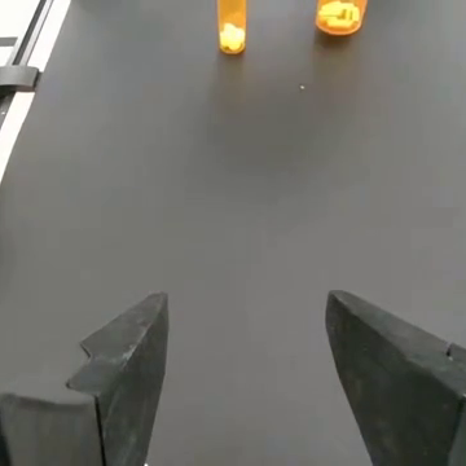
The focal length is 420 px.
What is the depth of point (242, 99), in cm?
32.8
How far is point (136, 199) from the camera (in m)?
0.282
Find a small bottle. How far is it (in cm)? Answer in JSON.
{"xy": [341, 20], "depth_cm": 34.0}
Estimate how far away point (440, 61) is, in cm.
34.0
